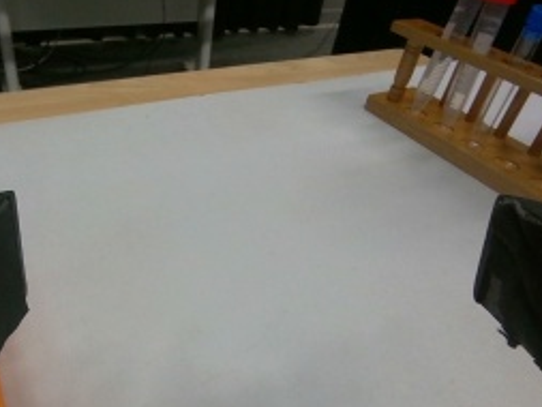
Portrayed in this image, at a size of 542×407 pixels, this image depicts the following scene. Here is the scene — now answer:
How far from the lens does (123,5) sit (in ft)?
5.293

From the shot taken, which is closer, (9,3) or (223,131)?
(223,131)

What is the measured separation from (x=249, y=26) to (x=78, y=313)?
8.000 ft

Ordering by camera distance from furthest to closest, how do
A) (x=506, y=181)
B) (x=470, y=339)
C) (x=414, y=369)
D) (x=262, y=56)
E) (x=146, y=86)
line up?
(x=262, y=56) → (x=146, y=86) → (x=506, y=181) → (x=470, y=339) → (x=414, y=369)

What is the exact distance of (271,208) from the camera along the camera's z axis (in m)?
0.315

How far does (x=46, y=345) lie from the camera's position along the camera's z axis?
0.202m

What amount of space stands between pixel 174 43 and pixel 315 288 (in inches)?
86.20

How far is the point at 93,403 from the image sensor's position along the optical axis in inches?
7.34

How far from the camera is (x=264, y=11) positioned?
2.456 metres

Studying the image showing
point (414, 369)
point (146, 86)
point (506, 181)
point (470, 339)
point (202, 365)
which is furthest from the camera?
point (146, 86)

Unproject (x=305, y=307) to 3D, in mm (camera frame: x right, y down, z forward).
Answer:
(17, 55, 253)

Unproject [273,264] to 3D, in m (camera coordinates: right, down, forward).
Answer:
(0.000, 0.035, 0.274)

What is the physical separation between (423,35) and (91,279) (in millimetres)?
330

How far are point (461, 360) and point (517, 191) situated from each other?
0.178 metres

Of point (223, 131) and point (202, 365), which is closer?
point (202, 365)

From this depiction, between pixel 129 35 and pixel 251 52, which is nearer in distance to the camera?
pixel 129 35

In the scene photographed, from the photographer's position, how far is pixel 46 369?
19.3 cm

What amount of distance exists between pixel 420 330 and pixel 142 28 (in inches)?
86.44

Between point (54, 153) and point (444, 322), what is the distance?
27.4 cm

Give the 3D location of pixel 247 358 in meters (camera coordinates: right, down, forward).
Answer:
(-0.012, 0.073, 0.220)

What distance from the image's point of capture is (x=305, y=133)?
40.7cm

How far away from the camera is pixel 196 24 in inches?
88.27

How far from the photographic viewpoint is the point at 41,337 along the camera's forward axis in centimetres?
20.5
